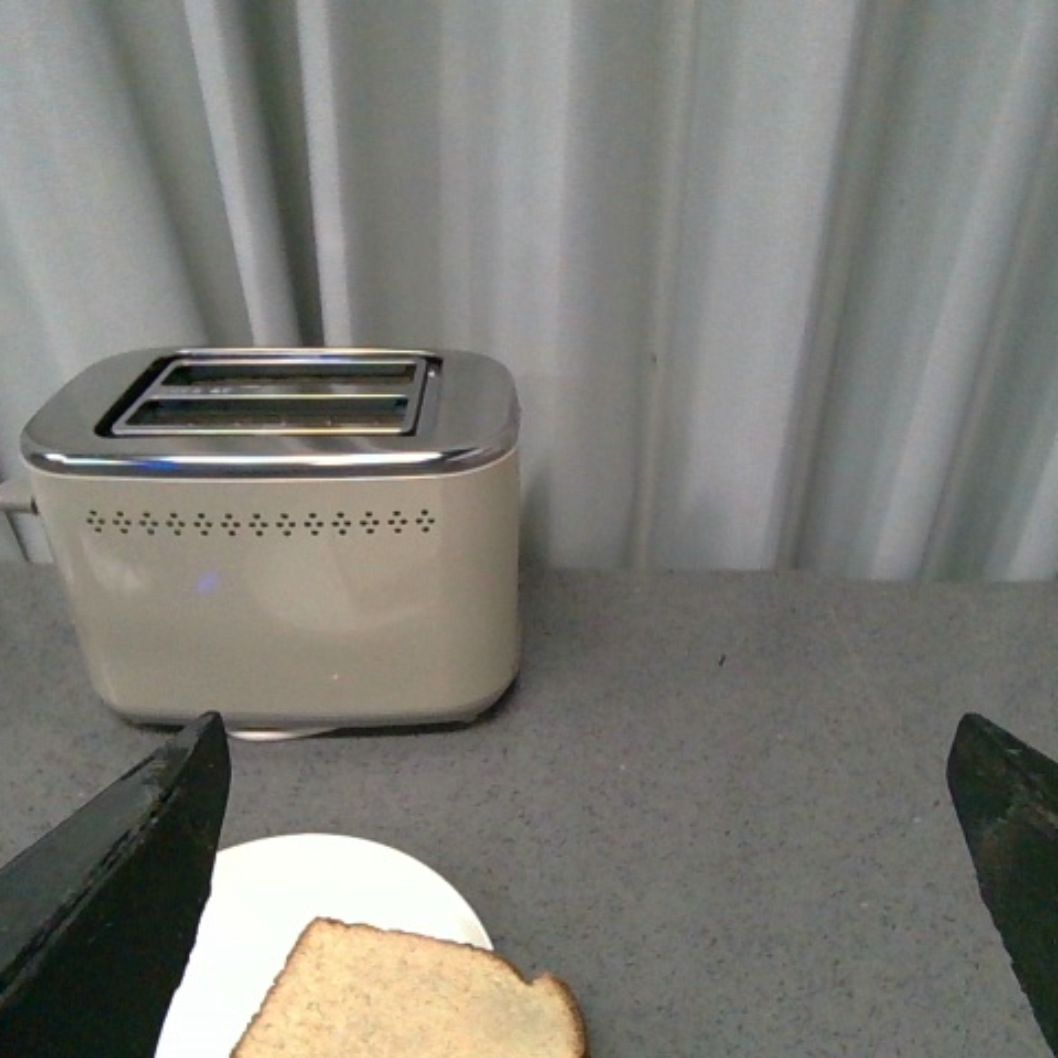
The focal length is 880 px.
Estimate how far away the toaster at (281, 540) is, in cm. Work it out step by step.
True size ≈ 23.4 cm
Edges: (49, 540), (516, 540)
Apparent size = 516 − 49 = 467 px
Depth = focal length × true size / apparent size = 880 × 23.4 / 467 = 44.1 cm
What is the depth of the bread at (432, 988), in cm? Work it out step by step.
True size ≈ 12.1 cm
Edges: (272, 988), (567, 988)
Apparent size = 567 − 272 = 295 px
Depth = focal length × true size / apparent size = 880 × 12.1 / 295 = 36.1 cm
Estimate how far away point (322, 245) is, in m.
0.561
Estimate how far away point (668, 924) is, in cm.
39.7
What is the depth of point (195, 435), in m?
0.426
